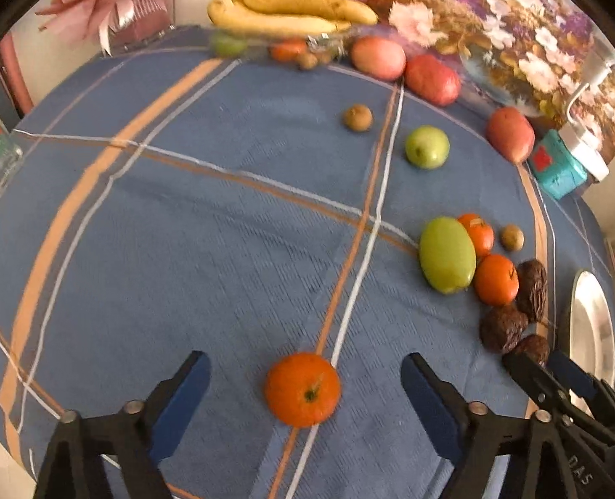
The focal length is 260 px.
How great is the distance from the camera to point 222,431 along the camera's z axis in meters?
0.106

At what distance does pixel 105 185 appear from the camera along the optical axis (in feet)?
0.515

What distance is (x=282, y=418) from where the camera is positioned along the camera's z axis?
101 millimetres

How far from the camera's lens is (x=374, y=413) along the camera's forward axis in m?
0.122

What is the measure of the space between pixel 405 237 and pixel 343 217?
0.155ft

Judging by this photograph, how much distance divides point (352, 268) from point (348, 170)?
0.266 feet

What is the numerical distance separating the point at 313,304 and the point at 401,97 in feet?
0.898

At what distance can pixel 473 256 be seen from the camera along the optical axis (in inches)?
5.66

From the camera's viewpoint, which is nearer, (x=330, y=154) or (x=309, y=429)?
(x=309, y=429)

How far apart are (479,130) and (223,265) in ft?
1.216

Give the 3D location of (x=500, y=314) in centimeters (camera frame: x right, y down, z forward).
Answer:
(13.3, 4.0, 13.7)

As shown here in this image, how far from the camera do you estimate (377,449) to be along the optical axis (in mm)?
112

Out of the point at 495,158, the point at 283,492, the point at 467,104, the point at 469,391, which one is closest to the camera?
the point at 283,492

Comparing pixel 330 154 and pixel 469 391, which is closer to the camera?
pixel 469 391

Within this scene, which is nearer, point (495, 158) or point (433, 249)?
point (433, 249)

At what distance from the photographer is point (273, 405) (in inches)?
3.99

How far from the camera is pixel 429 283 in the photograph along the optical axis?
0.162 meters

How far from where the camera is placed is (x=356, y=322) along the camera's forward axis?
144 mm

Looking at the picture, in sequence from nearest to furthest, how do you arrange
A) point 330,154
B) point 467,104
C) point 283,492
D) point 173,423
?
point 173,423 < point 283,492 < point 330,154 < point 467,104

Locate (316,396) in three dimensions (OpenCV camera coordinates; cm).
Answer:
(0.4, 6.4, 10.1)

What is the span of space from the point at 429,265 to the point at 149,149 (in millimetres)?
230

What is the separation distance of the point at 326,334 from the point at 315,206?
8.4 centimetres

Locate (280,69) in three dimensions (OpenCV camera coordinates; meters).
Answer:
(-0.030, -0.217, 0.253)
